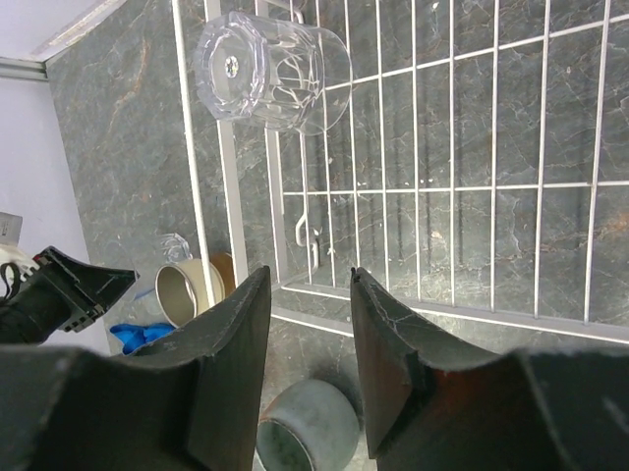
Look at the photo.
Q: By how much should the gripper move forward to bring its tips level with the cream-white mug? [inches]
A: 6.0 inches
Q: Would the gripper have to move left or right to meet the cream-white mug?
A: left
